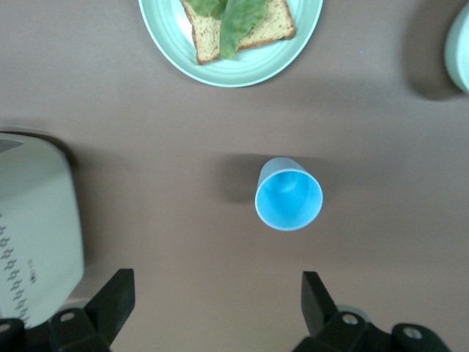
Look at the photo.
Prompt: To center the sky-blue plastic cup on the gripper's axis, what sideways and vertical motion is required, in cm?
Response: right: 8 / up: 2

Prompt: The green toast plate seen at (x=254, y=65), left or right of the fingertips, and how much, in cm?
Response: right: 3

Prompt: How far forward must the end effector still travel before its fingertips come level with the green toast plate seen at (x=254, y=65), in cm?
Response: 20

